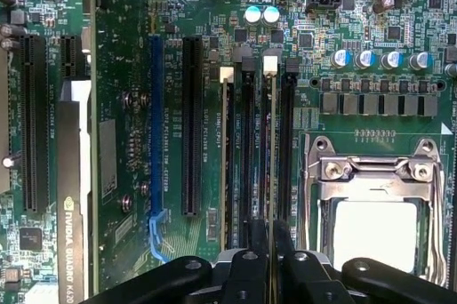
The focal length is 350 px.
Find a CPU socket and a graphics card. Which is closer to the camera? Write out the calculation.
CPU socket: at (376, 217), depth ≈ 18.0 cm
Graphics card: at (74, 198), depth ≈ 11.5 cm
Depths: 11.5 < 18.0
Answer: graphics card
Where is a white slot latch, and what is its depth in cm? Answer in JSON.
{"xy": [269, 64], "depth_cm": 16.2}
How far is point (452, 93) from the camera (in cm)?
18.3
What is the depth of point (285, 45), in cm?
18.1
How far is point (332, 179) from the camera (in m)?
0.180
